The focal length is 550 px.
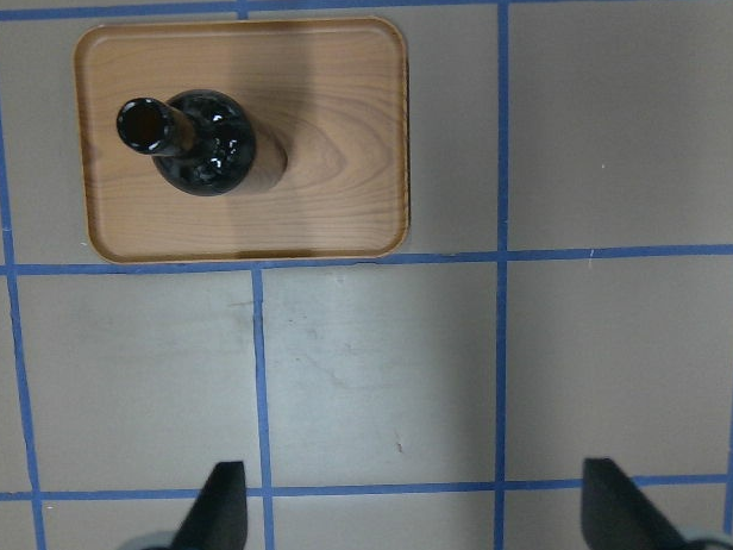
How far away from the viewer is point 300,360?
553 mm

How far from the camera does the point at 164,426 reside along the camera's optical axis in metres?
0.562

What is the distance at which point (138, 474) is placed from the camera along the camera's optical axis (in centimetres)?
56.9

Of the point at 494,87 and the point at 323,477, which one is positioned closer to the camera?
the point at 494,87

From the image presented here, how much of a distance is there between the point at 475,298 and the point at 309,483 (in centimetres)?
25.6

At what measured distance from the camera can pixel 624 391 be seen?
557 millimetres

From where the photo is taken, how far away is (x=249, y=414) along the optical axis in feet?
1.839

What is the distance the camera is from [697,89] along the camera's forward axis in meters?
0.518

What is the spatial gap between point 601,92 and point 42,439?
2.137 feet

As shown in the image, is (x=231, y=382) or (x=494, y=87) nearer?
(x=494, y=87)

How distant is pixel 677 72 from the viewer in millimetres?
516

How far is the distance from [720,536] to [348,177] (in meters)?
0.540

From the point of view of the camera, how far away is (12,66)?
20.32 inches

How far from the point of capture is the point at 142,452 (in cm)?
56.6

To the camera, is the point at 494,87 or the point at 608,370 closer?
the point at 494,87

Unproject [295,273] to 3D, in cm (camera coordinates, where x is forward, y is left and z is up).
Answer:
(54.1, 6.9, 0.2)

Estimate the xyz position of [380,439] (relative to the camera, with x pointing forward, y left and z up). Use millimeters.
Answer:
(564, -14, -168)

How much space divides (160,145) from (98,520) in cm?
47.0

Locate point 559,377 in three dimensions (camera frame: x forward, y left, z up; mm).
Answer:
(555, -195, -104)

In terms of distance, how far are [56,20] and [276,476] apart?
1.603 ft

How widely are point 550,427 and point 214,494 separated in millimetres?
500
